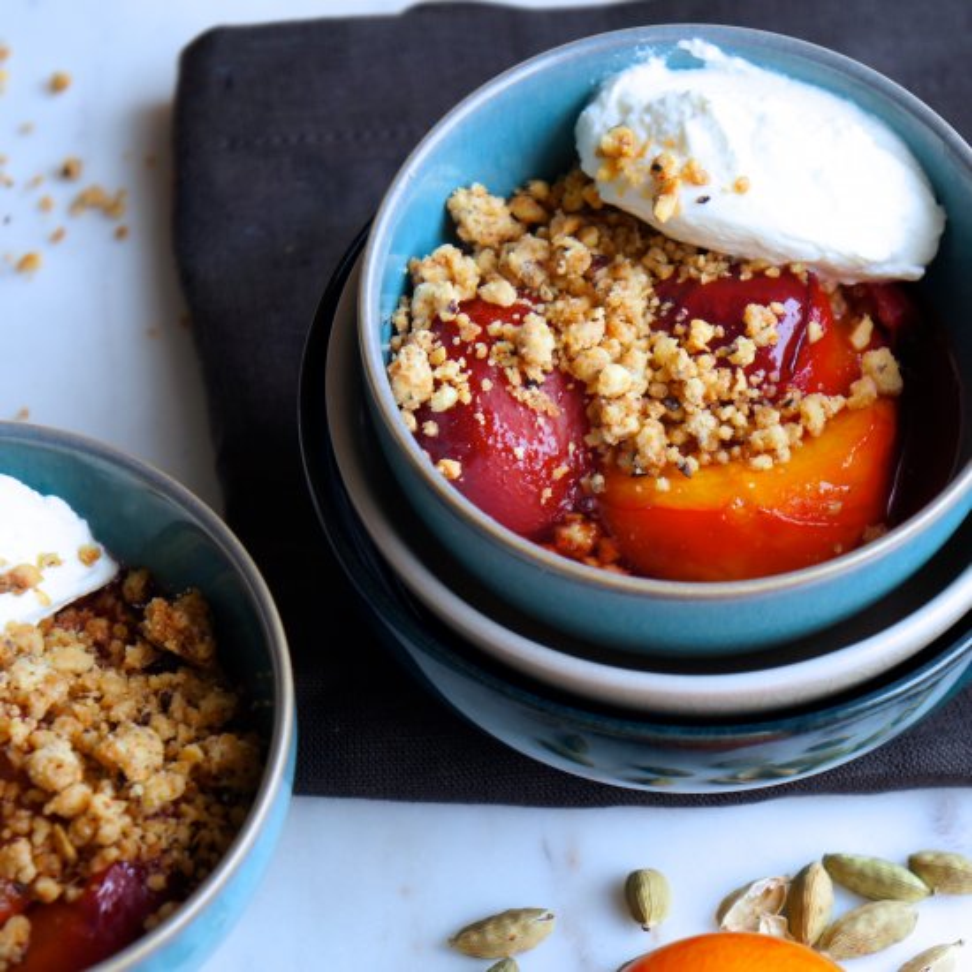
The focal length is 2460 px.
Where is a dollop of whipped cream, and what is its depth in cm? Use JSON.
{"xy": [760, 167], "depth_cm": 40.4}
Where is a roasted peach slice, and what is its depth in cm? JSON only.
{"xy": [759, 506], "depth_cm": 39.4}
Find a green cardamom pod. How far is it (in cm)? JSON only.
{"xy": [875, 877], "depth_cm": 44.0}
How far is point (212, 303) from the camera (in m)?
0.49
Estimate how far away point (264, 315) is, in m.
0.49
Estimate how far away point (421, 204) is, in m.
0.42
